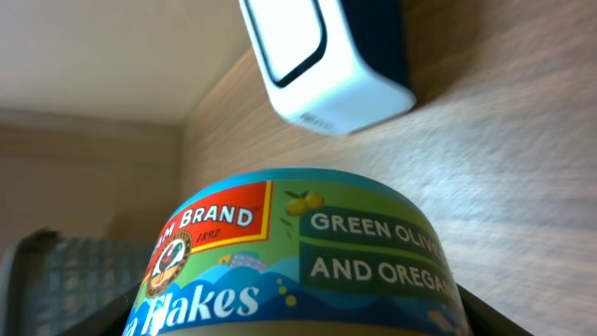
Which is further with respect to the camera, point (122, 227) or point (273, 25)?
point (122, 227)

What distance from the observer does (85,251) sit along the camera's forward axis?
0.516 meters

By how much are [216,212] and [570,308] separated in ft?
0.481

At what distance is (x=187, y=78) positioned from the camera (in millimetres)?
616

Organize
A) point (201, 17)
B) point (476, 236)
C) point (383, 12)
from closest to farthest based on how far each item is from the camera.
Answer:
point (476, 236), point (383, 12), point (201, 17)

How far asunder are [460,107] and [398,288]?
0.146 meters

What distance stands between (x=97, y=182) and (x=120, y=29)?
55.2 centimetres

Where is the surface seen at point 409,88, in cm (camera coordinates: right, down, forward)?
(6.6, -4.7, 19.1)

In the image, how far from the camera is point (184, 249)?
2.65 inches

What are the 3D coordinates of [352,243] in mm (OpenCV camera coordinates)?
(10, 14, 62)

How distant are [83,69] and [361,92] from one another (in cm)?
59.0

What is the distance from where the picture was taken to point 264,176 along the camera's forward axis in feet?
0.242

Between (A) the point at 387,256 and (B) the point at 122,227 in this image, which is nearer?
(A) the point at 387,256

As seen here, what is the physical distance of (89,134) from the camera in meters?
0.861

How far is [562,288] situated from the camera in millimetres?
130

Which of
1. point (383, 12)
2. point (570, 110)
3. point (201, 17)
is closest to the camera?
point (570, 110)

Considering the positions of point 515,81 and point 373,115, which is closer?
point 515,81

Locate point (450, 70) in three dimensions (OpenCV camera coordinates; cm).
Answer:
(8.6, -5.5, 18.0)

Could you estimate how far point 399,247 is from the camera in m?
0.065

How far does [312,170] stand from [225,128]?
1.592ft

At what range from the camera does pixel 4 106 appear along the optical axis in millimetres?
776

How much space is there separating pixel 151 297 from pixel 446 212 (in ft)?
0.526

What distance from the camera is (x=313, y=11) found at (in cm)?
17.6
